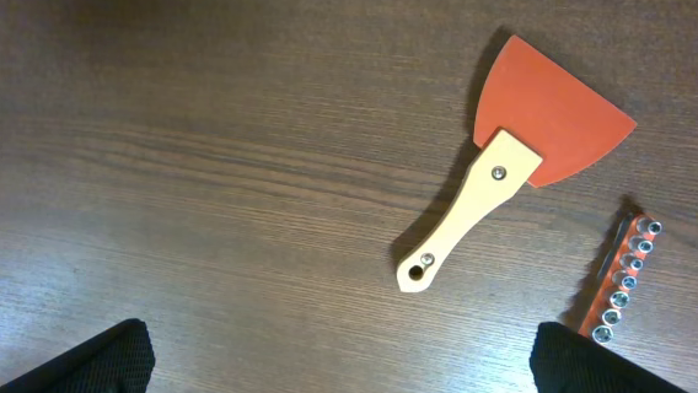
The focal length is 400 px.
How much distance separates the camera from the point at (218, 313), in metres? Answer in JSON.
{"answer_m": 0.323}
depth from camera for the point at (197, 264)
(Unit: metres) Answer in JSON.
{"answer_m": 0.321}
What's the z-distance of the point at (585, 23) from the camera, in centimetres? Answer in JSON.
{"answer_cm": 27.1}
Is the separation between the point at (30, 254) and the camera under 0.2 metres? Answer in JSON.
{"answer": false}
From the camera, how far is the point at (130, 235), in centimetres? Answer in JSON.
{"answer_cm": 32.6}
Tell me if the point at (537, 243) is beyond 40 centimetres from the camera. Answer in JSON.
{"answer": false}
